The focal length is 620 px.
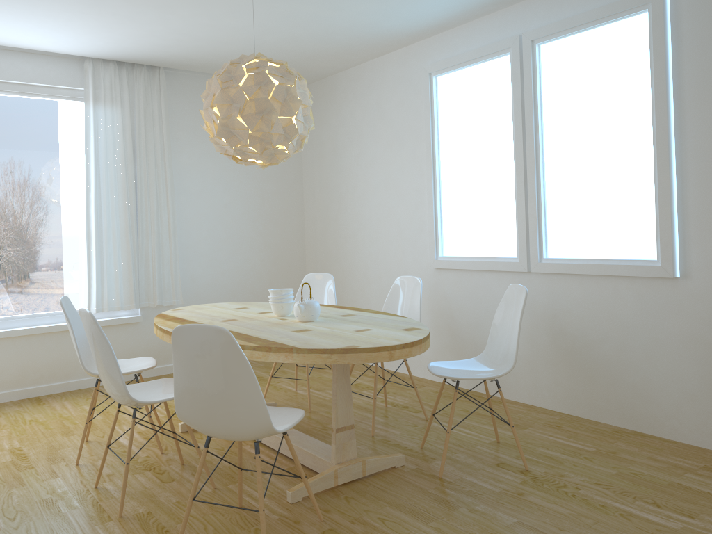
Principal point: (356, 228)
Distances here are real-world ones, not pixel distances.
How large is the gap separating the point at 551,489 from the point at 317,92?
434cm

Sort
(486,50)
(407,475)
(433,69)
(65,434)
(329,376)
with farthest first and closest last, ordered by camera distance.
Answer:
(329,376)
(433,69)
(486,50)
(65,434)
(407,475)

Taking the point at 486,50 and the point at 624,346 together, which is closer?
the point at 624,346

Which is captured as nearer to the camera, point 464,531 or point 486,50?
point 464,531

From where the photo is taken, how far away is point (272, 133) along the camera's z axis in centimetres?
325

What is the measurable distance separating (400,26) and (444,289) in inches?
79.0

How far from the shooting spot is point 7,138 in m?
4.83

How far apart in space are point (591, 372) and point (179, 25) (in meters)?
3.59

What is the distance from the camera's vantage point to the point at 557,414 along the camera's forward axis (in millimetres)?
3906

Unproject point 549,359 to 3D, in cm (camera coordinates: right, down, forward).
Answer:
(126, 86, 401)

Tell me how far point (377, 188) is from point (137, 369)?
8.56ft

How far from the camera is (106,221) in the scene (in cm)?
507

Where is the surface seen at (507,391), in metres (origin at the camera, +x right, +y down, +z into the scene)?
(1.06, 1.14, 4.30)

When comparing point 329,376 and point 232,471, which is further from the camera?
point 329,376

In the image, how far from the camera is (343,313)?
3.62 meters

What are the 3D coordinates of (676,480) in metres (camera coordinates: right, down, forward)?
(1.49, 1.17, 2.87)

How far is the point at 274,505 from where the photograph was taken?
9.01 ft

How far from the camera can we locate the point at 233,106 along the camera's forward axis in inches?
126

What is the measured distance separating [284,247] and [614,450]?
3.73 m

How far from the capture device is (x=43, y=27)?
4.29m

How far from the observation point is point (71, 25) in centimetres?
426

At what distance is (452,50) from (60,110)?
321 cm

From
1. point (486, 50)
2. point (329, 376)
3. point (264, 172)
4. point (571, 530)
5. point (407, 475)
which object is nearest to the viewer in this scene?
point (571, 530)
